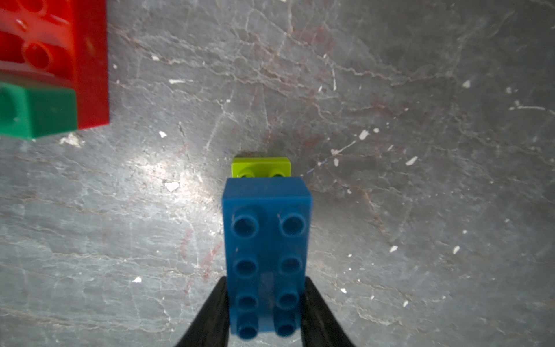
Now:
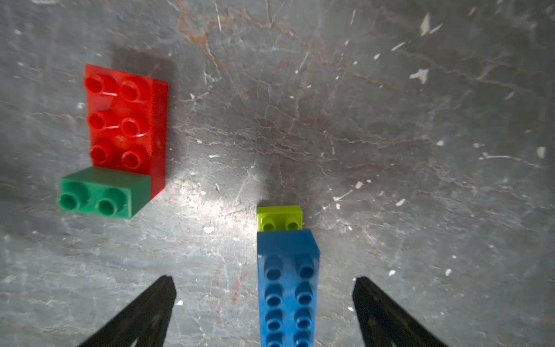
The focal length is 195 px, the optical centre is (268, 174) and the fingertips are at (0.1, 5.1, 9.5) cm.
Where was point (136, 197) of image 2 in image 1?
[41, 111]
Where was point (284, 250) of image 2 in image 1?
[263, 197]
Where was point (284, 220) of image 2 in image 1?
[267, 173]
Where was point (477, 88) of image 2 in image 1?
[521, 9]
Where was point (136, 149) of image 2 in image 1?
[44, 41]
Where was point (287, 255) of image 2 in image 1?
[267, 203]
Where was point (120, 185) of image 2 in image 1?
[4, 80]
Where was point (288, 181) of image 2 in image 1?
[275, 124]
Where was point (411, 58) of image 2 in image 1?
out of view
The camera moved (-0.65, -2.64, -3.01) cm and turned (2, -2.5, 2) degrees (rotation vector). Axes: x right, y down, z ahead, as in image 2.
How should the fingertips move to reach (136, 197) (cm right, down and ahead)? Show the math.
In image 1: (41, 111)
Lens distortion: small
Without the rotation = (41, 111) rotated by (-2, 2.5, -2) degrees = (60, 129)
Shift in x = 60 − 136 = -76 px
Pixels from centre = 60 − 268 = -208 px
Depth = (focal length × move right − pixels from centre × move ahead) / shift = (195 × (-0.65) − (-208) × (-3.01)) / (-76) = (-126.75 − 626.08) / (-76) = -752.83 / (-76) = 9.9 cm
Right of the camera = (x − centre x) × depth / focal length = (136 − 268) × 9.9 / 195 = -6.7 cm
Down from the camera = (y − centre y) × depth / focal length = (197 − 174) × 9.9 / 195 = 1.2 cm
Offset = (right, down, depth) − fingertips = (-6.7, 1.2, 9.9) − (0.1, 5.1, 9.5) = (-6.8, -3.9, 0.4) cm
Between the fingers? no
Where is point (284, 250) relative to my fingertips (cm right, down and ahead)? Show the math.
In image 1: (263, 197)
Lens distortion: small
Without the rotation = (263, 197) rotated by (-2, 2.5, -2) degrees = (272, 204)
Shift in y = 204 − 250 = -46 px
Pixels from centre = 204 − 174 = 30 px
Depth = (focal length × move down − pixels from centre × move ahead) / shift = (195 × (-2.64) − 30 × (-3.01)) / (-46) = (-514.8 − (-90.3)) / (-46) = -424.5 / (-46) = 9.2 cm
Right of the camera ≈ 0.8 cm
Down from the camera ≈ 3.4 cm
Offset = (right, down, depth) − fingertips = (0.8, 3.4, 9.2) − (0.1, 5.1, 9.5) = (0.7, -1.7, -0.3) cm
Between the fingers? maybe
